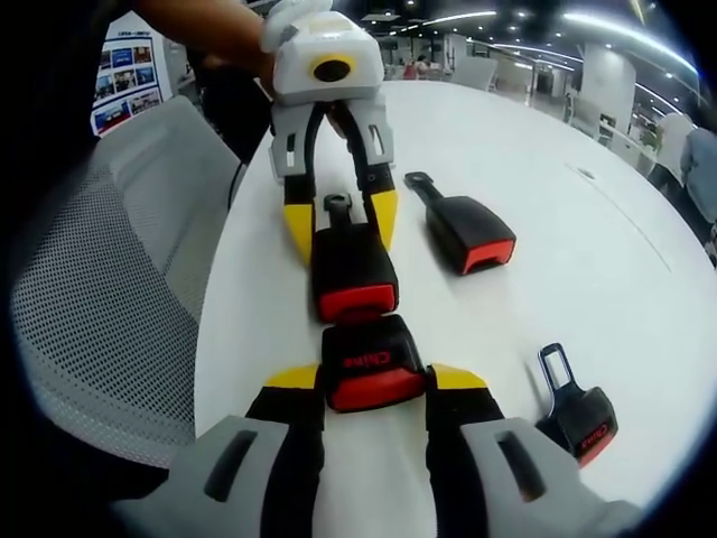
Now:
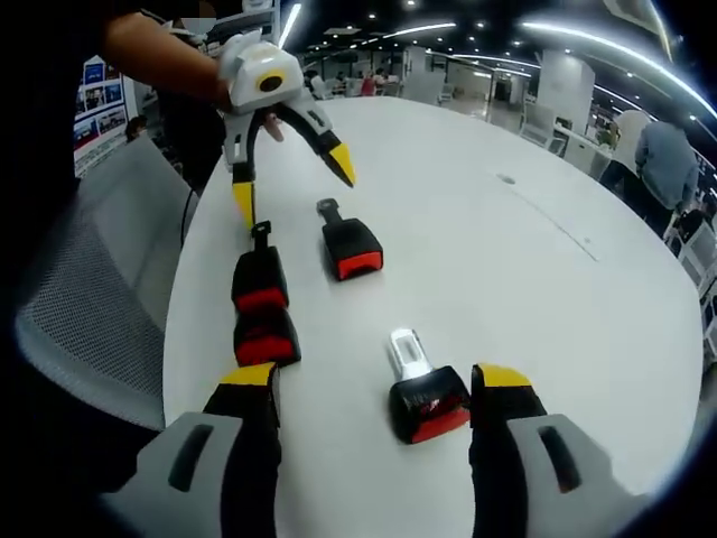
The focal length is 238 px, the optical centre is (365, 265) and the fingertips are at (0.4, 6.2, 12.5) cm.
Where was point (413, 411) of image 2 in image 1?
[573, 443]
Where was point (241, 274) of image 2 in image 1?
[322, 261]
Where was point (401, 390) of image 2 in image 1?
[558, 419]
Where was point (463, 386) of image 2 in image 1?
[613, 411]
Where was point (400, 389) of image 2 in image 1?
[557, 418]
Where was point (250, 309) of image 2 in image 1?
[344, 316]
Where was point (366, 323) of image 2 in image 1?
[502, 333]
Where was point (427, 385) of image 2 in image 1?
[585, 411]
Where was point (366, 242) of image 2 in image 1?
[496, 227]
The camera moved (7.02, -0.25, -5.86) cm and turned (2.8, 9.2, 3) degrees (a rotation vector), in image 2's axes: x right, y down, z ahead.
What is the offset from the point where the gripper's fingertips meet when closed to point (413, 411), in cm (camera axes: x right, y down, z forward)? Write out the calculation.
In image 1: (573, 443)
Lens distortion: too large to triangulate
Depth by eye ≈ 12.3 cm
Right of the camera ≈ 2.9 cm
Down from the camera ≈ 8.9 cm
Offset = (right, down, depth) − fingertips = (2.9, 8.9, 12.3) − (0.4, 6.2, 12.5) = (2.5, 2.7, -0.2) cm
Is that point where the fingertips would close? no
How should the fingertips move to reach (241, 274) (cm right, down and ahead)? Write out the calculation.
In image 1: (322, 261)
Lens distortion: too large to triangulate
Depth by eye ≈ 20.6 cm
Right of the camera ≈ -11.9 cm
Down from the camera ≈ 0.8 cm
Offset = (right, down, depth) − fingertips = (-11.9, 0.8, 20.6) − (0.4, 6.2, 12.5) = (-12.3, -5.4, 8.1) cm
Is that point where the fingertips would close? no
